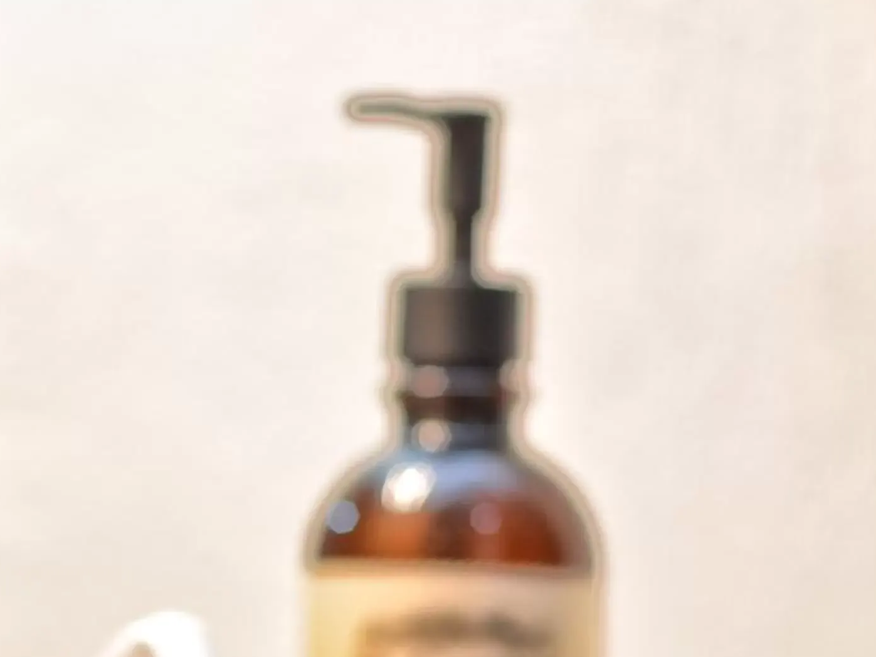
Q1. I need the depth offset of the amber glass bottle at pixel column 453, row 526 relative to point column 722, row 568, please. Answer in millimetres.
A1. Approx. -142mm

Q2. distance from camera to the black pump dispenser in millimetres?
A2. Approx. 961mm

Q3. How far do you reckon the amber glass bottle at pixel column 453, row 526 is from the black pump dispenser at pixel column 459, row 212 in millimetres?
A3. Approx. 85mm

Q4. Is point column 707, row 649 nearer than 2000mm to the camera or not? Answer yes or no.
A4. Yes

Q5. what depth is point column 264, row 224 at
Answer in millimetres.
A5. Approx. 1197mm

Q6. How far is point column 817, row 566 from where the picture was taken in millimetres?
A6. Approx. 1045mm

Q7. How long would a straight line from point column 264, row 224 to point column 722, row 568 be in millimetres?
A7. Approx. 204mm

